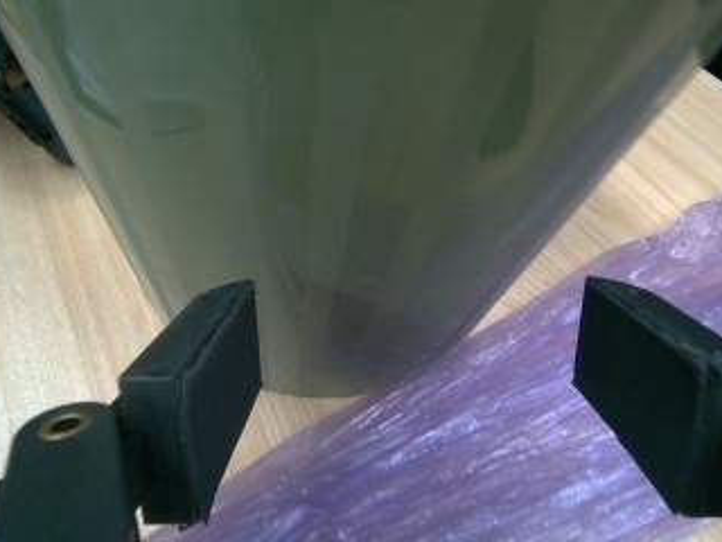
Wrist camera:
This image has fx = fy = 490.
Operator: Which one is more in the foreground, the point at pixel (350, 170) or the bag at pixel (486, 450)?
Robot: The point at pixel (350, 170), by the look of it.
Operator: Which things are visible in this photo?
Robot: A glossy grey-green container-like object, a crinkled sheet of translucent plastic, and the black jaws of a gripper are visible on a wood-grain surface.
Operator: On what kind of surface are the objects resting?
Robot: A light wood-grain surface.
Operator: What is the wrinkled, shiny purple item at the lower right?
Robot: It appears to be a thin, translucent plastic bag or sheet.
